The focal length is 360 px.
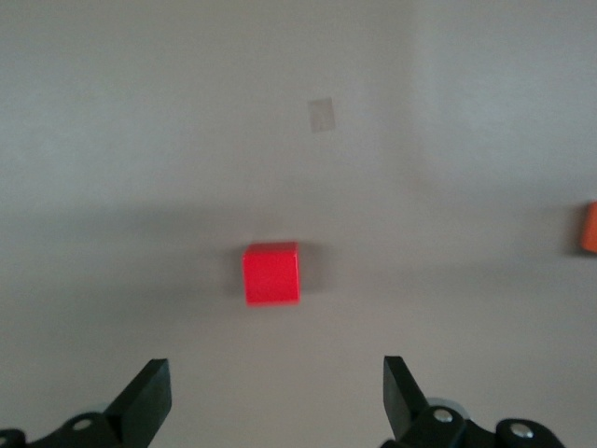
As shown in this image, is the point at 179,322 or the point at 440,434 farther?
the point at 179,322

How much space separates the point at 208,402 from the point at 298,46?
0.379m

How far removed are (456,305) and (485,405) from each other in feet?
0.411

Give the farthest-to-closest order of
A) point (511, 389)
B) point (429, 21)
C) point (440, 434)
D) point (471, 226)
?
point (511, 389) → point (471, 226) → point (429, 21) → point (440, 434)

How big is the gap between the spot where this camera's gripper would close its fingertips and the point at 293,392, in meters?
0.258

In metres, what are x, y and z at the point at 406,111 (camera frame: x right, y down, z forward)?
(0.100, -0.111, 0.344)

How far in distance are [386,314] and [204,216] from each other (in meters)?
0.213

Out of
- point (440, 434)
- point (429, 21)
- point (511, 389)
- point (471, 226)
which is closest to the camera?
point (440, 434)

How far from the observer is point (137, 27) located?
32.8 cm

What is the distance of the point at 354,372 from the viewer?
39.1 centimetres

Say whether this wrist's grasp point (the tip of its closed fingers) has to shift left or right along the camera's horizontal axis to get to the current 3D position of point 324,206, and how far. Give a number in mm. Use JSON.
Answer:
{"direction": "right", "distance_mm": 33}

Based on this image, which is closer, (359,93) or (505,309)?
(359,93)

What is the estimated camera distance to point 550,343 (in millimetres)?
387

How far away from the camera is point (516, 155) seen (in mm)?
352

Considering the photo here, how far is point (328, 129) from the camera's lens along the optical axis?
0.346 m

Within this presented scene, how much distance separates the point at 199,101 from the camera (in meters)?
0.340

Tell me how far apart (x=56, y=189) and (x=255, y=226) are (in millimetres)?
199

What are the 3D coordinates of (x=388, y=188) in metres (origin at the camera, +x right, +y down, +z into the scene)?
(0.086, -0.039, 0.356)

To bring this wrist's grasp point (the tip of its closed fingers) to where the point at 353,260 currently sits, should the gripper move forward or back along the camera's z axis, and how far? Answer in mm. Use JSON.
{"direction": "forward", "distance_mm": 205}

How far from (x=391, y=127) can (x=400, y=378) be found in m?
0.269

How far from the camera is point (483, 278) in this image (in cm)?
37.4

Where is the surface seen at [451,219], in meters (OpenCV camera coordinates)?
(0.150, -0.008, 0.362)

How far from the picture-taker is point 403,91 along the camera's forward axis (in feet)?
1.116

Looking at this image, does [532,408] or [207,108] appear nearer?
[207,108]

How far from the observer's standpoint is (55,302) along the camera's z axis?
374mm

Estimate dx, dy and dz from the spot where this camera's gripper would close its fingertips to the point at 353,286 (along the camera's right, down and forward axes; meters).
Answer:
(0.064, -0.002, 0.210)

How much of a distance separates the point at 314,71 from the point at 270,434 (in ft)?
1.268
